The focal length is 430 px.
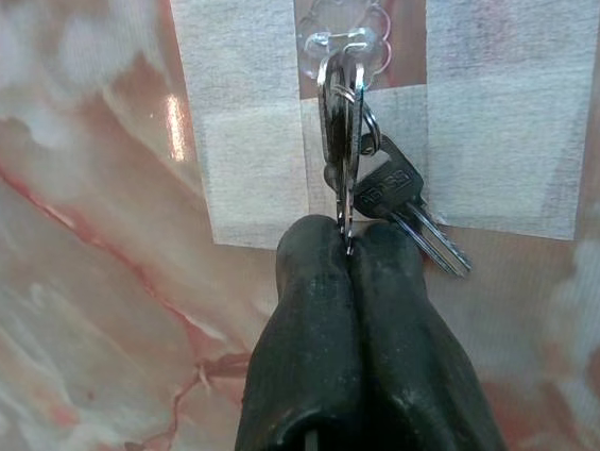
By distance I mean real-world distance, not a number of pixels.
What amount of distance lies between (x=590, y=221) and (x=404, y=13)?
2.55 inches

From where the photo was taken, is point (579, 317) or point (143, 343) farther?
point (143, 343)

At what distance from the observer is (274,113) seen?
113mm

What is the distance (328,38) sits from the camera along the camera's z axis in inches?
4.00

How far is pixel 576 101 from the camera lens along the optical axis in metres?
0.09

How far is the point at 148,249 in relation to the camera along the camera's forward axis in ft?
0.49

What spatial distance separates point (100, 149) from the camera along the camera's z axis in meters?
0.14

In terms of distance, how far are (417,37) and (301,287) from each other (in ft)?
0.20

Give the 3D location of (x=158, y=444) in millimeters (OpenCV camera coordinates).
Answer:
(-66, 102, 201)

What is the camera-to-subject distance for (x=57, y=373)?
0.20 metres

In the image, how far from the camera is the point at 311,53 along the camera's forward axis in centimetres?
10.4

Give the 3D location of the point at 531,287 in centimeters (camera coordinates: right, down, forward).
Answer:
(6.0, 1.6, 11.0)

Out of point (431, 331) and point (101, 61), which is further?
point (101, 61)

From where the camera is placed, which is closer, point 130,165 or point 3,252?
point 130,165

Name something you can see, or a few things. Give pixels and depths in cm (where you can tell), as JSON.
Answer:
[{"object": "clear hook", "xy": [343, 33]}, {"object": "keys", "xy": [343, 134], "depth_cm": 10.3}]

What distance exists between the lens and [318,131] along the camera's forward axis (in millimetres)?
111

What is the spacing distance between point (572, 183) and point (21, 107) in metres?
0.16

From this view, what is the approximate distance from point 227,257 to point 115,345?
78 millimetres
